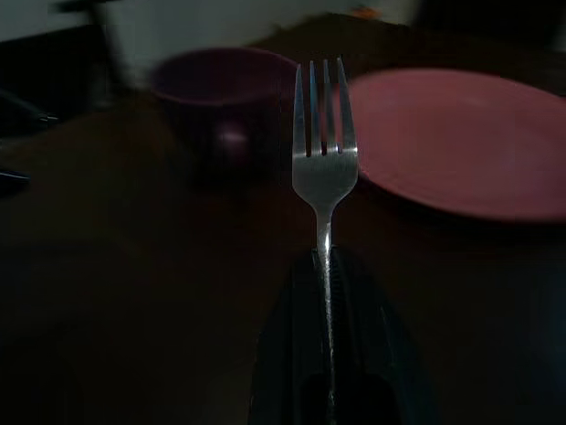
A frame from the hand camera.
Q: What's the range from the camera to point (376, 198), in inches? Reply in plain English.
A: Point (376, 198) lies at roughly 9.5in from the camera.
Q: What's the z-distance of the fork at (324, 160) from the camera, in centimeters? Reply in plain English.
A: Along the camera's viewing axis, the fork at (324, 160) is 12.2cm out.
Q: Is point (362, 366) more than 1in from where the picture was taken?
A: Yep
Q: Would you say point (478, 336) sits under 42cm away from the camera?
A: Yep
